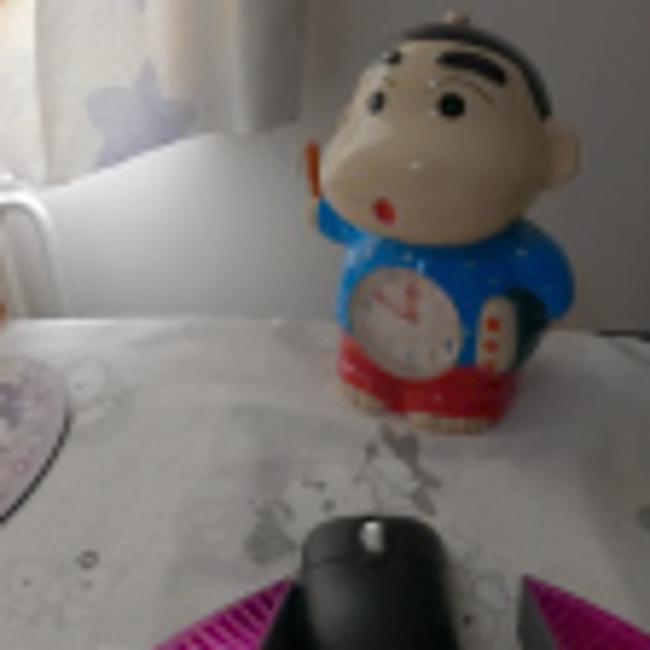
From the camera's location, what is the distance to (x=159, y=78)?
1.662 feet

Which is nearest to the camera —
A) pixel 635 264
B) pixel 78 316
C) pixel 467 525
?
pixel 467 525

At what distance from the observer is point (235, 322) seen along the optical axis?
0.405 meters

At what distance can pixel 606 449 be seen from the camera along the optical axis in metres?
0.258

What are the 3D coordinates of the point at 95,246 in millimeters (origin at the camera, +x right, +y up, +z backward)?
(-343, 124, -694)

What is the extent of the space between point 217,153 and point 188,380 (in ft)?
1.190

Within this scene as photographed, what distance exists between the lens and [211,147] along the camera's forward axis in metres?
0.598

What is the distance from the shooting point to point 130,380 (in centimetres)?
34.4

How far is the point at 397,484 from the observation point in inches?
9.82

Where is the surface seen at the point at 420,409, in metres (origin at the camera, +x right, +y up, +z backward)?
(0.054, -0.048, -0.284)

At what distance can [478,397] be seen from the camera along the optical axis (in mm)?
270

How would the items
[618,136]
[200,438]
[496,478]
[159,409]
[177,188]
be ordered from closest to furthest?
[496,478] < [200,438] < [159,409] < [618,136] < [177,188]

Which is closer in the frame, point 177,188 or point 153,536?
point 153,536

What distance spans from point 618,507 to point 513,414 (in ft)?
0.292

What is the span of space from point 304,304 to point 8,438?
43.5 cm

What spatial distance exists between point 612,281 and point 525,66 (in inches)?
16.94

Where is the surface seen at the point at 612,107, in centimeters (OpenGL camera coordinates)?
(30.0, 25.5, -45.9)

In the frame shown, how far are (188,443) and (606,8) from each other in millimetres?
573

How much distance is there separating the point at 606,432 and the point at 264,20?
45.8 centimetres

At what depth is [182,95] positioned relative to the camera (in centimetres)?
54.1

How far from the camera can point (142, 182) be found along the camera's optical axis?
63.6 centimetres

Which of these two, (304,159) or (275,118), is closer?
(304,159)

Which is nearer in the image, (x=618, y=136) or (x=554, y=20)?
(x=554, y=20)
